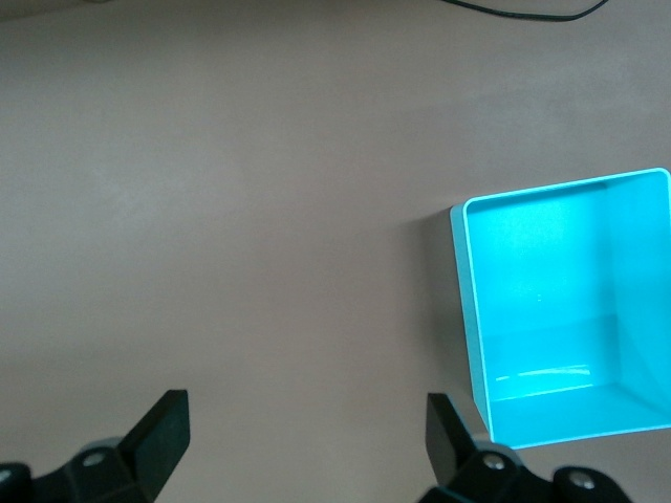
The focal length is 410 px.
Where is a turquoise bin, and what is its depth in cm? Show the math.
Position in the image: (564, 262)
Opposite edges: (558, 185), (590, 436)
Size in the image = √((590 - 558)² + (436 - 185)²) = 253 px
Actual size ≈ 33.7 cm
Distance from the camera = focal length × actual size / size in the image = 410 × 33.7 / 253 = 54.6 cm
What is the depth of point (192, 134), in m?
0.565
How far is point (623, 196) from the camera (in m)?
0.550
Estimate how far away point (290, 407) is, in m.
0.613
